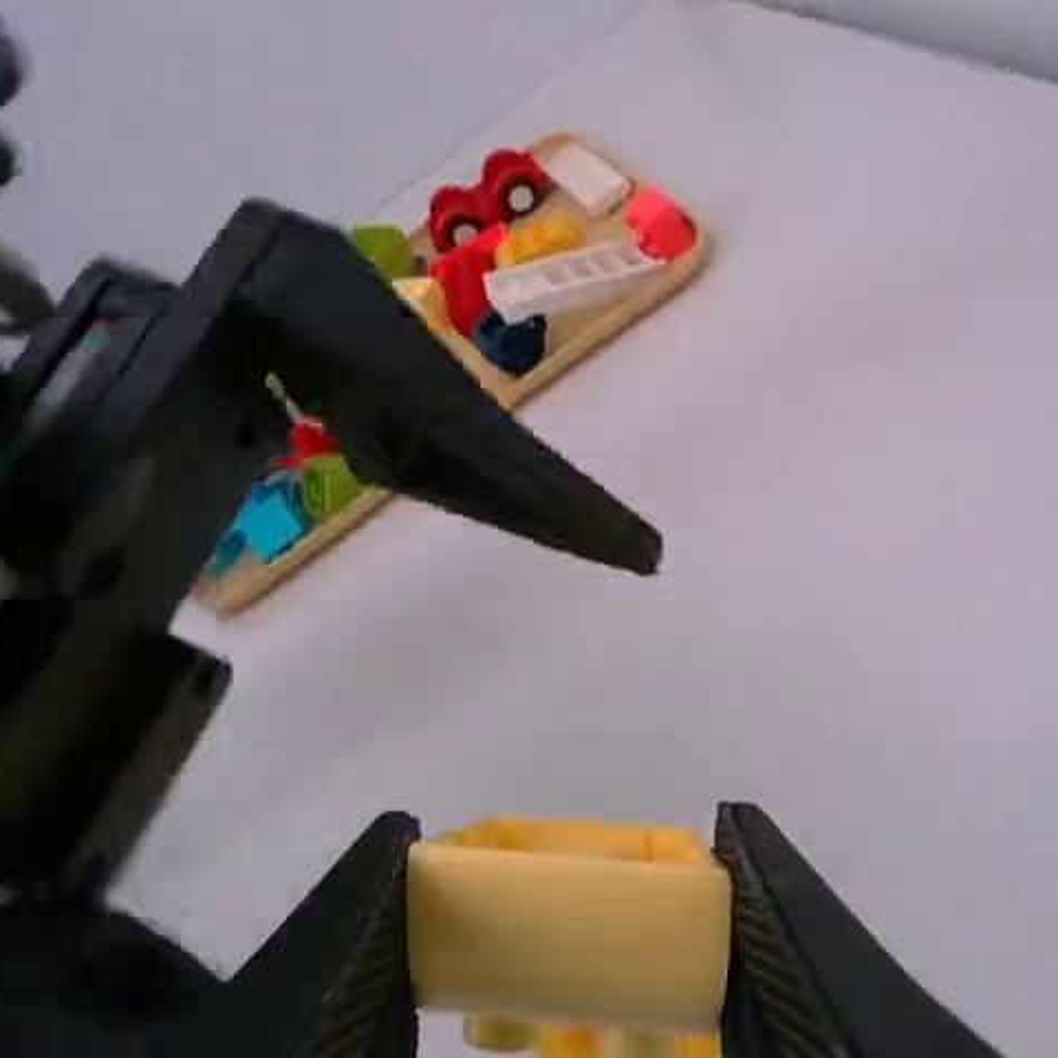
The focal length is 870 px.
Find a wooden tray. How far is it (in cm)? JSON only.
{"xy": [576, 331], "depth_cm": 50.1}
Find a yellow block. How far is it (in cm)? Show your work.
Pixel: (556, 232)
Edges: (496, 249), (581, 226)
Span in pixels = √((581 - 496)² + (249 - 226)²) = 88 px
Actual span ≈ 5.8 cm
Distance from the camera = focal length × actual span / span in pixels = 870 × 5.8 / 88 = 57.3 cm
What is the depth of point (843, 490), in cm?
35.7
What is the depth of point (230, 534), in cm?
53.4
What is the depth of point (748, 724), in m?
0.316
